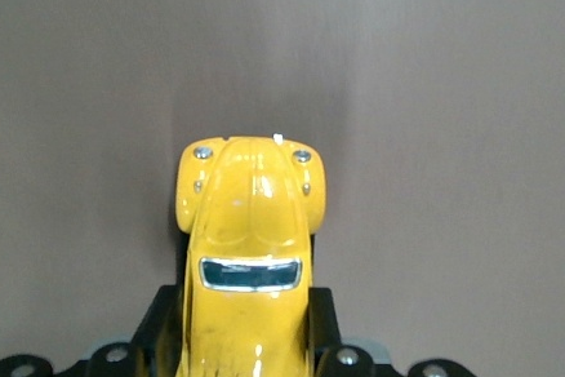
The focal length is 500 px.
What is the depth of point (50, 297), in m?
0.177
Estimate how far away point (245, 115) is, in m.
0.180
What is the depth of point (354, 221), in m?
0.185
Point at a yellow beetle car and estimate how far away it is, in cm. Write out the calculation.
Location: (249, 193)
Endpoints: (183, 287), (308, 287)
Size in pixels = 308 - 183 = 125 px
Real size ≈ 3.5 cm
Depth = focal length × real size / size in pixels = 500 × 3.5 / 125 = 14.0 cm
